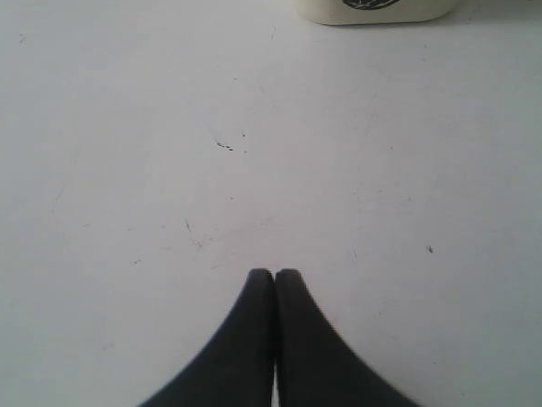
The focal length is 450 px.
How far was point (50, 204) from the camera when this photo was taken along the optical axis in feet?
0.936

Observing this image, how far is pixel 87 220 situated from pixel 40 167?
0.066 meters

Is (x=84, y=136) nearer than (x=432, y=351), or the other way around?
(x=432, y=351)

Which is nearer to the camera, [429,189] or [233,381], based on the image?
[233,381]

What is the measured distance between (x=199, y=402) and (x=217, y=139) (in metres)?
0.264

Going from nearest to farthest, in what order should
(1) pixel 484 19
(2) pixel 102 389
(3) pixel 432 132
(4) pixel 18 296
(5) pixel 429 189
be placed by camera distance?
(2) pixel 102 389, (4) pixel 18 296, (5) pixel 429 189, (3) pixel 432 132, (1) pixel 484 19

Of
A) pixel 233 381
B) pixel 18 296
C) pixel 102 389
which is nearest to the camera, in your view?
pixel 233 381

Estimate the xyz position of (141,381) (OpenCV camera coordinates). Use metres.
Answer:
(-0.059, 0.081, 0.211)

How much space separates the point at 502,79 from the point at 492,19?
0.091 meters

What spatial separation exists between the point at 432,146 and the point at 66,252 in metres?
0.236

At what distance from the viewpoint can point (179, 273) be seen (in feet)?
0.810

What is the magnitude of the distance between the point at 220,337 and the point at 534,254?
217mm

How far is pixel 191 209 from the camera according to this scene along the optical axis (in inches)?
10.84

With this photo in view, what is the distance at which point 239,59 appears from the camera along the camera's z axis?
1.258 feet

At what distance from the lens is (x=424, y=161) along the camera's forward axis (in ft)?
0.958

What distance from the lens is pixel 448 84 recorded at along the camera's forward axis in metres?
0.343

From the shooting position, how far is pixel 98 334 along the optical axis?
22.7cm

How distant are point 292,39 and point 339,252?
0.230 metres

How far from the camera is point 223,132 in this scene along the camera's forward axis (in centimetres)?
32.1

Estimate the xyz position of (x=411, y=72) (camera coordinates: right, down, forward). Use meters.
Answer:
(0.111, -0.104, 0.356)

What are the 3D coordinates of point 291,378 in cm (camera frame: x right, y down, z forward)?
(0.3, 2.7, 7.2)

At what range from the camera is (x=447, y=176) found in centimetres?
28.2

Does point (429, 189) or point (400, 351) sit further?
point (429, 189)
